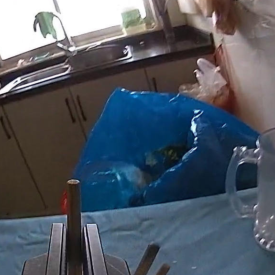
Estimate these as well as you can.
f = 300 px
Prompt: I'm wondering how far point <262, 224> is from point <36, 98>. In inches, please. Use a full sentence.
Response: Measured point to point, point <36, 98> and point <262, 224> are 49.0 in apart.

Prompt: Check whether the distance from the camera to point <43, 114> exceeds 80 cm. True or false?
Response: true

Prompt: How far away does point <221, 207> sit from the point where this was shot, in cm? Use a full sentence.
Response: The depth of point <221, 207> is 46.9 cm.

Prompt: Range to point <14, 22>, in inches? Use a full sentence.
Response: Point <14, 22> has a depth from the camera of 71.6 in.

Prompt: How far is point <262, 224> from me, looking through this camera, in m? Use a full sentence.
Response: Point <262, 224> appears at a camera distance of 0.370 m.

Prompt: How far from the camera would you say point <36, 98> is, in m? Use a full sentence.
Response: The z-distance from the camera to point <36, 98> is 1.374 m.

